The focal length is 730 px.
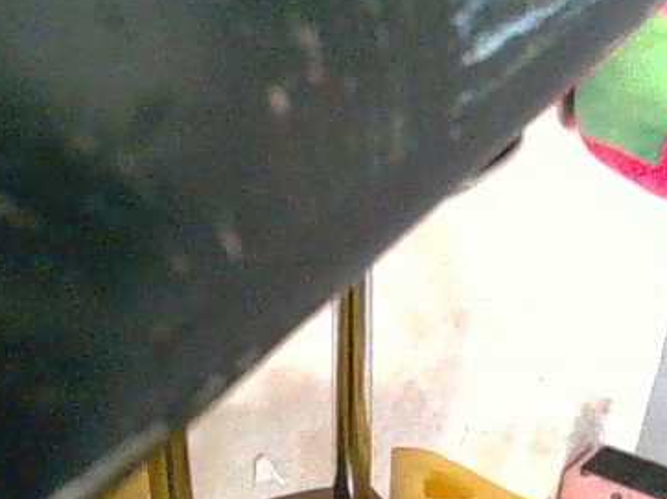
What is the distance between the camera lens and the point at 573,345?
36.5 cm

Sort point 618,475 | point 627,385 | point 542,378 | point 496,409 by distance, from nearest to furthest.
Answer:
1. point 496,409
2. point 542,378
3. point 618,475
4. point 627,385

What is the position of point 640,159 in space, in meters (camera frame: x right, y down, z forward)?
(0.105, -0.031, 0.260)

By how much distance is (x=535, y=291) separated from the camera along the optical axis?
0.31 m

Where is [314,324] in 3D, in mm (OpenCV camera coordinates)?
(-5, 19, 182)

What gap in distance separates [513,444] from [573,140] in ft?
0.43

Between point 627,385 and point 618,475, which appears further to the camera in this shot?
point 627,385

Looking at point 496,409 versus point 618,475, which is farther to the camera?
point 618,475

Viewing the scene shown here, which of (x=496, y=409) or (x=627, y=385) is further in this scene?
(x=627, y=385)

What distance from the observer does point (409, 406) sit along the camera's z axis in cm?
23.4

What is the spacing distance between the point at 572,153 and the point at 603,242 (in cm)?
8.0

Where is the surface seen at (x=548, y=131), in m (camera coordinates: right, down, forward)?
(0.081, -0.045, 0.284)

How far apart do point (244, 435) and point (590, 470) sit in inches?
11.11

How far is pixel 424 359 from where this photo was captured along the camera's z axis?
23.6 centimetres

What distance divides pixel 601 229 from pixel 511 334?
0.10 meters

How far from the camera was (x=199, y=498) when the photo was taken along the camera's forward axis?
0.16 m

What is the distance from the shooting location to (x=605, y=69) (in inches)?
10.27

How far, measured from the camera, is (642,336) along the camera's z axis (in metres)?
0.48

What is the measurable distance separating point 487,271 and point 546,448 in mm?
142

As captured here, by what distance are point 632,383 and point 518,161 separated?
0.28 m

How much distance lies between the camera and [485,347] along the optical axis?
0.28 meters

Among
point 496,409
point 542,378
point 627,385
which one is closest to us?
point 496,409

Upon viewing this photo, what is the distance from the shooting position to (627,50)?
25.1cm
